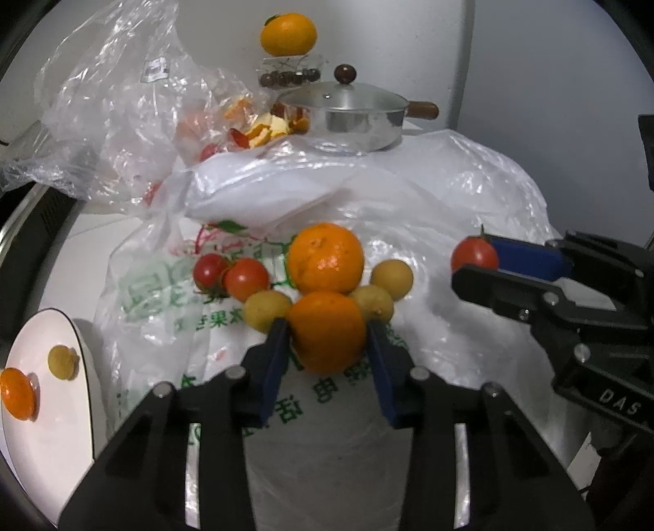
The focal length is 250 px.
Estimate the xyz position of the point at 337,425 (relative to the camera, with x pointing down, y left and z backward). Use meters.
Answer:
(0.081, -0.006, -0.106)

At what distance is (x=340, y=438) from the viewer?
0.332 ft

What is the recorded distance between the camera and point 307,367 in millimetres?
112

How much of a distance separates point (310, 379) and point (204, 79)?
305 mm

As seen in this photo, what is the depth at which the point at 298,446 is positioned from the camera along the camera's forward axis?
9.8cm

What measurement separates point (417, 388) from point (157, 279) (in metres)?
0.167

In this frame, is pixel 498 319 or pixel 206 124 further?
pixel 206 124

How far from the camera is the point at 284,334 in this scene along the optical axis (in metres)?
0.105

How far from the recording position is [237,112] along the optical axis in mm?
287

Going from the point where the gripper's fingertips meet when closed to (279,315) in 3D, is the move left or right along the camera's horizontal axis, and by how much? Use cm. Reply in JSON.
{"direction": "left", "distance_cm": 2.3}

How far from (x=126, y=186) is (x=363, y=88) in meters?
0.311

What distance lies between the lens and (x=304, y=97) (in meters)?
0.255

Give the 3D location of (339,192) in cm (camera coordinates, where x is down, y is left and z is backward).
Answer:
(-4.3, -0.8, -14.4)

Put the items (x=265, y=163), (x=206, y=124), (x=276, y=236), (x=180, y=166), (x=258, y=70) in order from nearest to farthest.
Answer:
1. (x=180, y=166)
2. (x=265, y=163)
3. (x=276, y=236)
4. (x=206, y=124)
5. (x=258, y=70)

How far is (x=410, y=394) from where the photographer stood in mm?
70

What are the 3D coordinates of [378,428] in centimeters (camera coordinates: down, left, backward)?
(8.3, -2.7, -10.4)

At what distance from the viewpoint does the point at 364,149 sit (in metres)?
0.271

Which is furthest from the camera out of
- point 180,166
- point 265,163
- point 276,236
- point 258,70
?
point 258,70

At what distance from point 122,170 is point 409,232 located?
273 millimetres

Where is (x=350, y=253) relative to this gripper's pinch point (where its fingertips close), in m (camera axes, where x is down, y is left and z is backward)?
(-0.040, -0.014, -0.001)

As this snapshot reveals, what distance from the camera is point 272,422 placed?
0.107 metres

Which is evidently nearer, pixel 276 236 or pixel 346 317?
pixel 346 317

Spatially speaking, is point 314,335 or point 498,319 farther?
point 498,319

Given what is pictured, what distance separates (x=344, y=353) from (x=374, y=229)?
88 mm

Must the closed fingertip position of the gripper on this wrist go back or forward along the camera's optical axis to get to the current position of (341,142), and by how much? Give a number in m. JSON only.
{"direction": "forward", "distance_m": 0.133}

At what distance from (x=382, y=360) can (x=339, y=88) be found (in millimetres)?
302

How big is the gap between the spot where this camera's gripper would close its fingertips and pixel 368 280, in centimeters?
4.6
